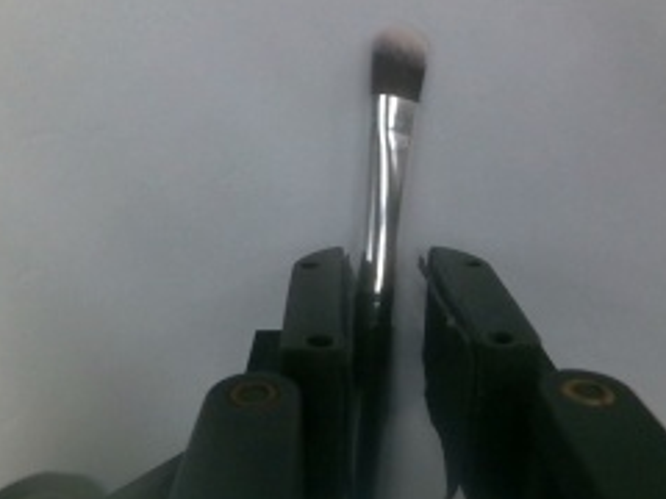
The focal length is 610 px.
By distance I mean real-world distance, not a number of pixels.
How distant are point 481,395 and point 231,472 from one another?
0.101ft

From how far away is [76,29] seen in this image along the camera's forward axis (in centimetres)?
11.2

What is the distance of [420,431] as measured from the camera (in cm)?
10.0

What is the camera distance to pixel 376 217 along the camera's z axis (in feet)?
0.357

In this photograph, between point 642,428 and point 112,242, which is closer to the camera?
point 642,428

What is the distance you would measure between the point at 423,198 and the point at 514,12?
3.7 centimetres

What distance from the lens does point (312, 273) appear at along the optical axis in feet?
0.285

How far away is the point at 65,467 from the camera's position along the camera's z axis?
11.1 cm

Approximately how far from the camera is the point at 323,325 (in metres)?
0.075

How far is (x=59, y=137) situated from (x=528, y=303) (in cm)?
9.1

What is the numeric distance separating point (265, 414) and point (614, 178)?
0.079 m

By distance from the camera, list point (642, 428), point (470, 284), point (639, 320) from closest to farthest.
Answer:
point (642, 428) → point (470, 284) → point (639, 320)

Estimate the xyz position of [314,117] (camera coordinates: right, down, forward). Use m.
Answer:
(-0.003, -0.024, 0.110)

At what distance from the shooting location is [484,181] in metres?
0.109

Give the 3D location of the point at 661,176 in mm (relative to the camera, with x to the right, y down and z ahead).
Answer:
(59, -13, 108)

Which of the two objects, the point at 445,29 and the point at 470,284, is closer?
the point at 470,284

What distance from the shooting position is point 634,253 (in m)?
0.108

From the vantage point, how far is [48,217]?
0.112 m

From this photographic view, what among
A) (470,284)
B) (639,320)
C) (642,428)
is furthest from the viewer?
(639,320)

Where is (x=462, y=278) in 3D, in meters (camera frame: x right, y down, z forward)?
(0.018, 0.004, 0.084)

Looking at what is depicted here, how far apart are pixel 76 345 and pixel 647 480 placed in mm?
95

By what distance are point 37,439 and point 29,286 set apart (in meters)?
0.029

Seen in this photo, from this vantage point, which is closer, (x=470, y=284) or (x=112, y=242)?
(x=470, y=284)
